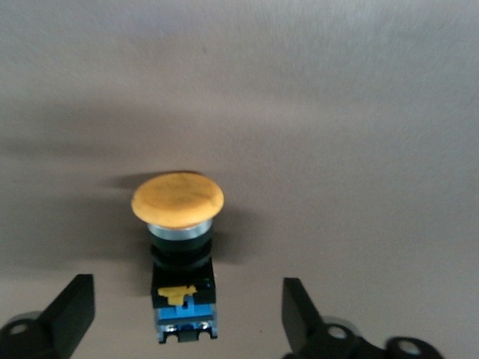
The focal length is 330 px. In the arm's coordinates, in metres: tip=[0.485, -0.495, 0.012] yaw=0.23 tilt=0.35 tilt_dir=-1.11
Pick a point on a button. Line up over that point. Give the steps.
Button: pixel (179, 219)
Going straight down, the gripper lands at: (188, 296)
Gap right in the image ≈ -0.002 m
Gap up in the image ≈ 0.055 m
Image right, in the arm's axes = (cos(yaw), sin(yaw)) = (cos(0.23), sin(0.23)) = (0.974, 0.228)
Image up, in the arm's axes = (-sin(yaw), cos(yaw)) = (-0.228, 0.974)
Move = gap right × image right + gap up × image up = -0.002 × (0.974, 0.228) + 0.055 × (-0.228, 0.974) = (-0.014, 0.053) m
New position = tip + move = (0.485, -0.495) + (-0.014, 0.053) = (0.471, -0.442) m
Distance to move = √((-0.014)² + 0.053²) = 0.055 m
Already lined up (within 0.02 m)? 0.055 ≥ 0.02, so no
